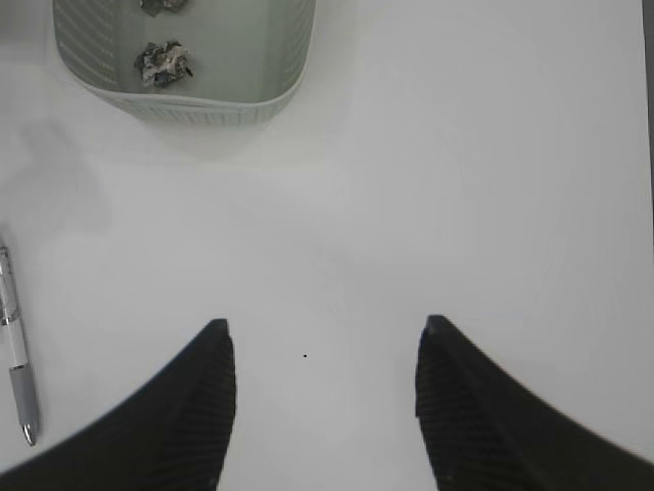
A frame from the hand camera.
Moving sideways at a steady speed, the white pen located at x=21, y=375 would exit the picture quickest by heading which way, right or left?
Left

From the wrist camera's view, if the gripper slides left, is it moving away from or toward the white pen located at x=21, y=375?
Toward

